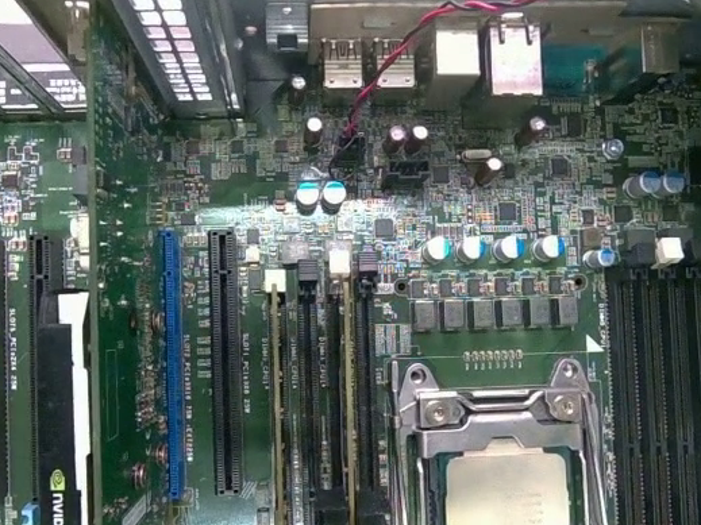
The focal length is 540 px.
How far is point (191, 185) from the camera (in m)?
0.191
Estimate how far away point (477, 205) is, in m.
0.195
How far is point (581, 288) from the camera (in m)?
0.196
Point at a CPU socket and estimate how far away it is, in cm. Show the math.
Pixel: (508, 497)
Endpoints: (391, 474), (603, 474)
Size in pixels = 603 − 391 = 212 px
Real size ≈ 7.6 cm
Depth = focal length × real size ÷ size in pixels = 540 × 7.6 ÷ 212 = 19.4 cm
